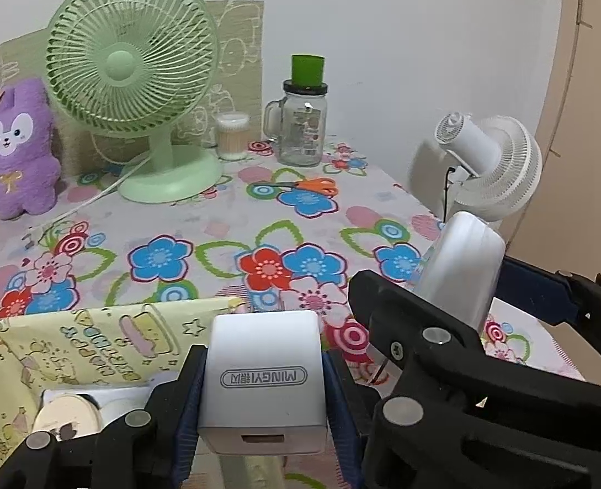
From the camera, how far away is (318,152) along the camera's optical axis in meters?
0.559

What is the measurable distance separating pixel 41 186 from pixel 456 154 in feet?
2.725

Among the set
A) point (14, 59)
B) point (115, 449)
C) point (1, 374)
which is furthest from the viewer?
point (14, 59)

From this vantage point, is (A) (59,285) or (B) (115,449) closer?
(B) (115,449)

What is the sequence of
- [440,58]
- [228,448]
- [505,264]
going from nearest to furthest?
1. [228,448]
2. [505,264]
3. [440,58]

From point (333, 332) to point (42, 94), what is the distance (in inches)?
21.46

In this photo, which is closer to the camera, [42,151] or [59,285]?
[59,285]

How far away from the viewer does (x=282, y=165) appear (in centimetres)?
57.0

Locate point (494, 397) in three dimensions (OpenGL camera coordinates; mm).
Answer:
(41, -30, -57)

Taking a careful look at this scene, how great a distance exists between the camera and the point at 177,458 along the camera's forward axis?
2.44 inches

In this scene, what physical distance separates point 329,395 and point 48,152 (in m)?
0.548

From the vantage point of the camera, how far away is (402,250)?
417 mm

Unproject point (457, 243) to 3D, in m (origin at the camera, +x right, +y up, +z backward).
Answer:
(0.058, 0.001, -0.115)

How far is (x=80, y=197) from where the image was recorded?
460 millimetres

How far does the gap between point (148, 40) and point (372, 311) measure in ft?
1.149

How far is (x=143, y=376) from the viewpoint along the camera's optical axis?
0.216 m

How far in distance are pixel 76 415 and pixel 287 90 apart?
1.656 feet

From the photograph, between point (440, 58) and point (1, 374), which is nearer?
point (1, 374)

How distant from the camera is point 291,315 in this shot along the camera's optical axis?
11.5 cm

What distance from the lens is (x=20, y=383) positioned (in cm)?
17.4

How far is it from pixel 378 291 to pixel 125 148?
0.591 m

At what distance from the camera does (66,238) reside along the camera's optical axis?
381mm

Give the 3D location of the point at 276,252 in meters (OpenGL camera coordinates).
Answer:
(-0.028, -0.009, -0.393)
